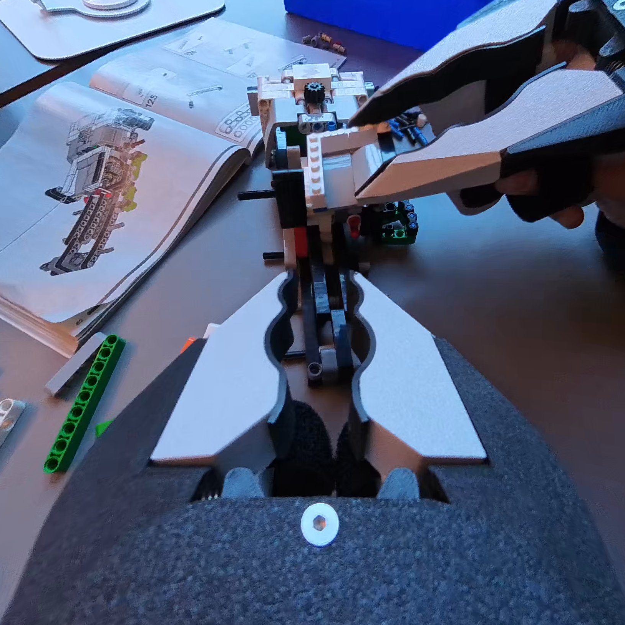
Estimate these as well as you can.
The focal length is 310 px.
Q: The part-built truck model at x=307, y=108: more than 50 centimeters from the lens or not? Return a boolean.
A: False
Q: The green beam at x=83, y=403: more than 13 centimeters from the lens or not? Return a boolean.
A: True
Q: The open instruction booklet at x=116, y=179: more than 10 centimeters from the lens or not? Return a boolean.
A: True
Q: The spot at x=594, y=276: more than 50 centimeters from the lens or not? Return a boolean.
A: False
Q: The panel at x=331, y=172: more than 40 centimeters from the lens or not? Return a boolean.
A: False
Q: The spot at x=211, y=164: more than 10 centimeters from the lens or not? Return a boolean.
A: True
